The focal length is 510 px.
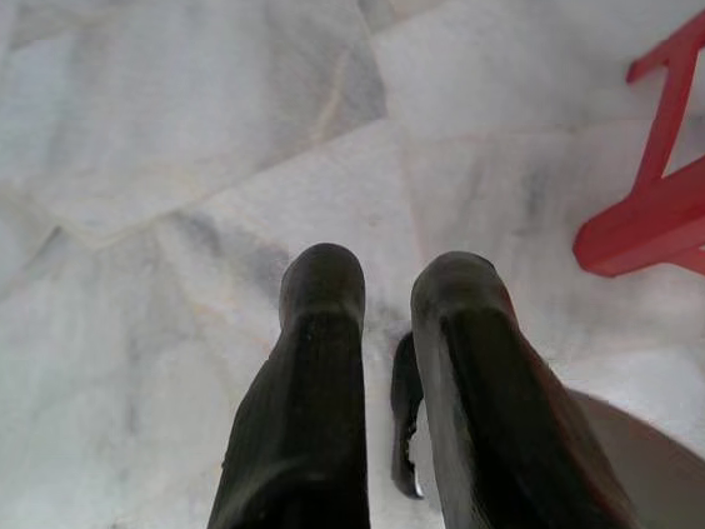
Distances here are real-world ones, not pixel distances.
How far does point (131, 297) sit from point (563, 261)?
0.560 m

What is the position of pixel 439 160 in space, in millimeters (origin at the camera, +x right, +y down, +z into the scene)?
(118, -141, 683)

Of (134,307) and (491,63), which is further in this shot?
(491,63)

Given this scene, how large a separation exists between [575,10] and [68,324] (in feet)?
2.761

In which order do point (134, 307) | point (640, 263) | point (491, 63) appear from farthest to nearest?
point (491, 63) → point (134, 307) → point (640, 263)

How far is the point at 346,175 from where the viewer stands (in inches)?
26.67

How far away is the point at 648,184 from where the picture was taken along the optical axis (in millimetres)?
549

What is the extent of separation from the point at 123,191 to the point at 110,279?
0.119m

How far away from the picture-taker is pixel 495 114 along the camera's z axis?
69.8 cm

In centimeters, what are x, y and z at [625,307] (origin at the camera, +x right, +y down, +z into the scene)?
(35.3, 5.5, 64.9)

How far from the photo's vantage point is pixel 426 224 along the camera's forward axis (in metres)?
0.665

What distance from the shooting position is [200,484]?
607mm

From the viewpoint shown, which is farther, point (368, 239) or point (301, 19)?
point (301, 19)

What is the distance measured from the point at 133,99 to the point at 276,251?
30.4 cm

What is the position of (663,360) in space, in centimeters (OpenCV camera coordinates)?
(39.4, 12.2, 63.7)

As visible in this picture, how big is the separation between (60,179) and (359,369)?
0.731m

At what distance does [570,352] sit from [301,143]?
444 millimetres

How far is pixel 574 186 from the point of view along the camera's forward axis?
26.68 inches

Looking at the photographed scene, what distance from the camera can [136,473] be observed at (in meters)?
0.609

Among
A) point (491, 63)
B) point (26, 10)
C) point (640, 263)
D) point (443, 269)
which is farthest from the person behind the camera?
point (26, 10)

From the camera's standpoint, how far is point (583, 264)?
2.137ft

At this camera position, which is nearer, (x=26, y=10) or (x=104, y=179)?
(x=104, y=179)

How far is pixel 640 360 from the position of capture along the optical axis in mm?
636
